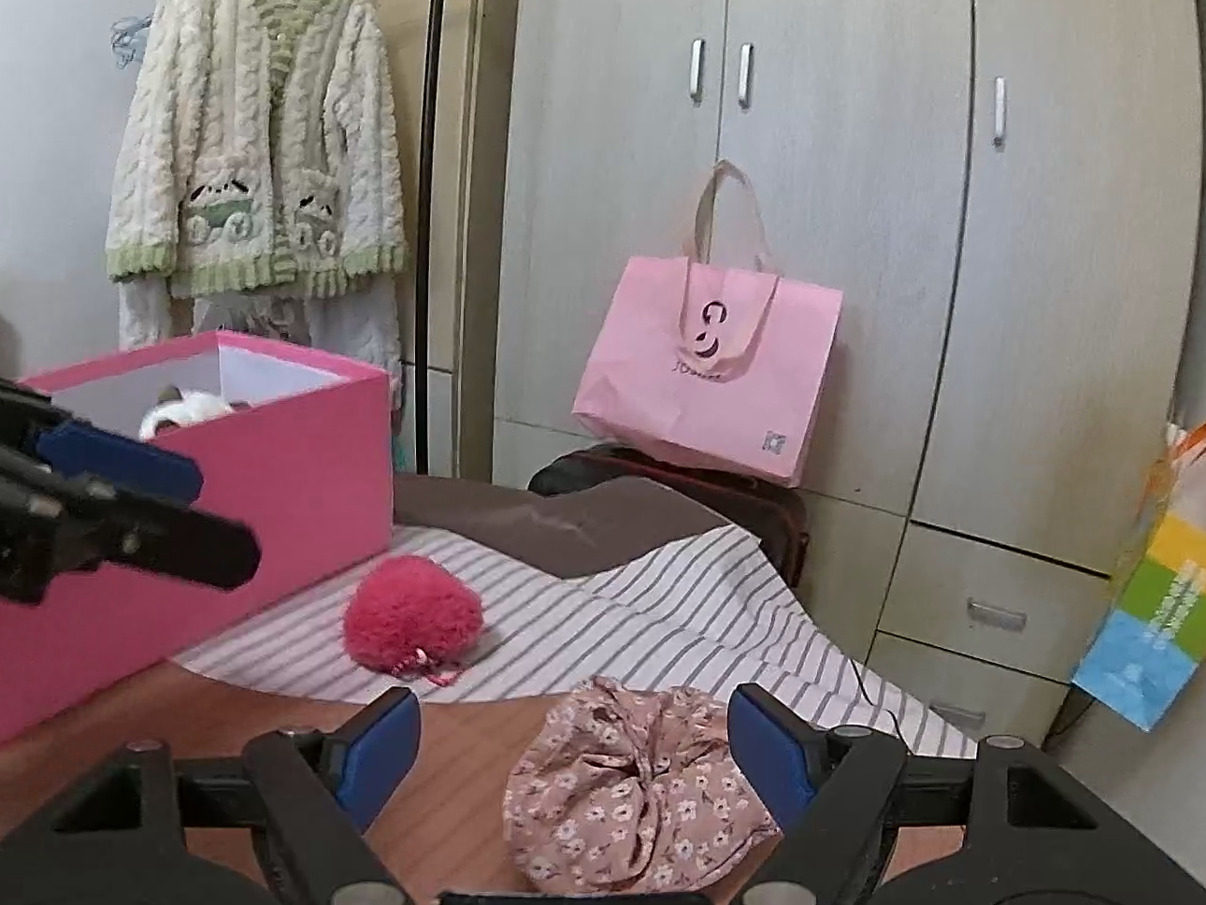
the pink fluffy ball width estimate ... 5.6 cm
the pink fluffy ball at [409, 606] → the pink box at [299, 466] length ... 10.0 cm
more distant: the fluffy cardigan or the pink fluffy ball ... The fluffy cardigan
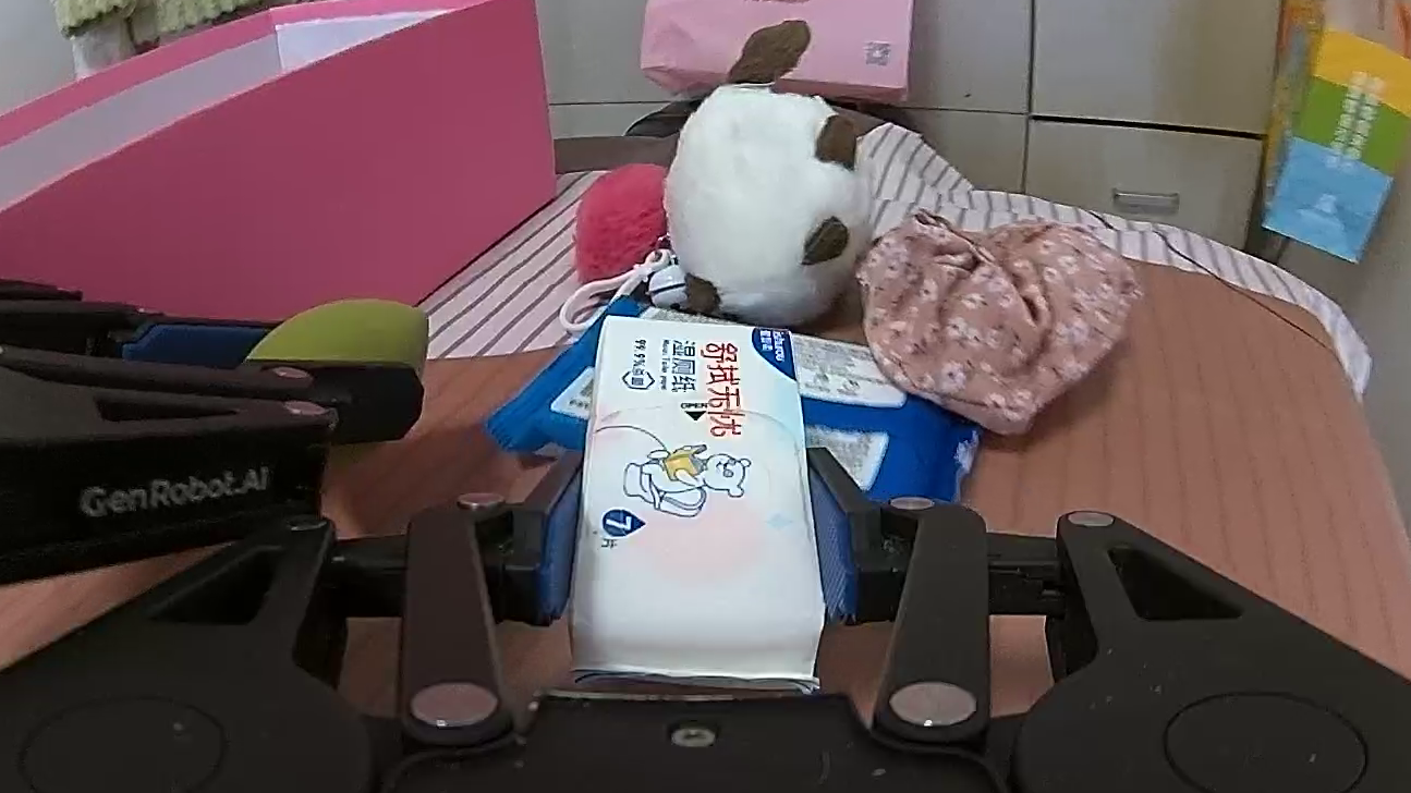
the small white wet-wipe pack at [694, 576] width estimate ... 3.5 cm
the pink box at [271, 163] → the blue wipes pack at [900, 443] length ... 20.6 cm
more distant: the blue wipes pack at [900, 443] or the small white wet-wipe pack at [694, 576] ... The blue wipes pack
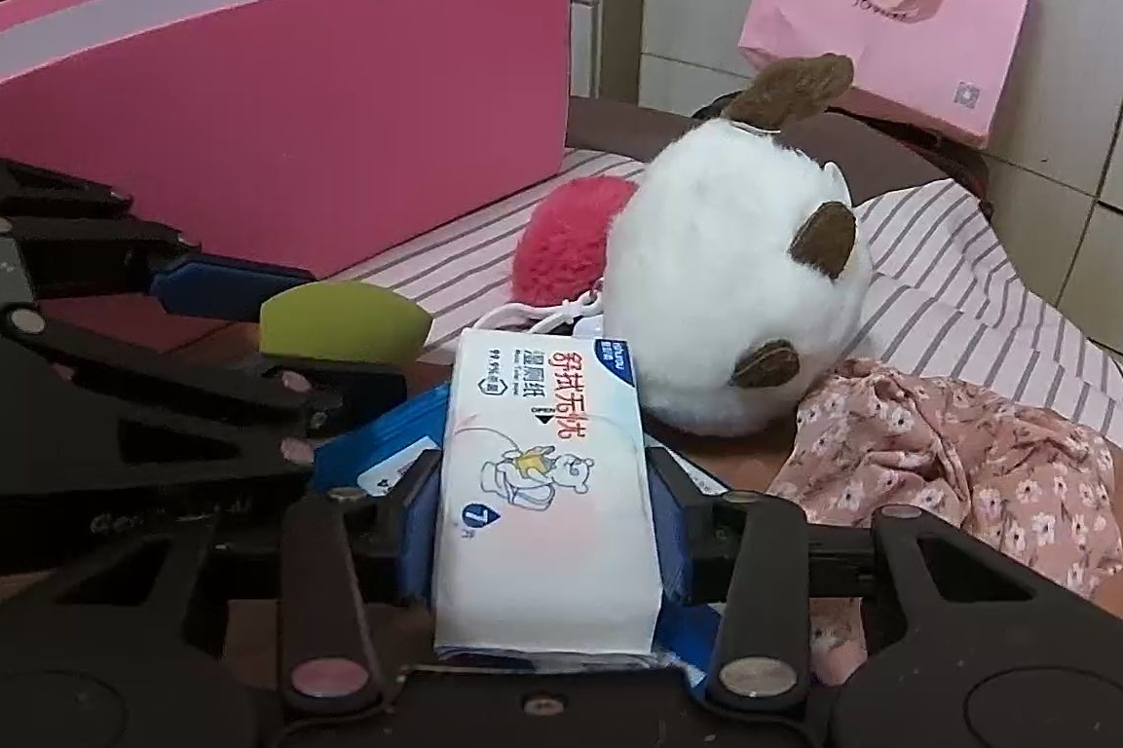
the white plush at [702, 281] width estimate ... 6.9 cm
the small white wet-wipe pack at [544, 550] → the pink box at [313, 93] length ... 17.4 cm
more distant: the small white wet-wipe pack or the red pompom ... The red pompom
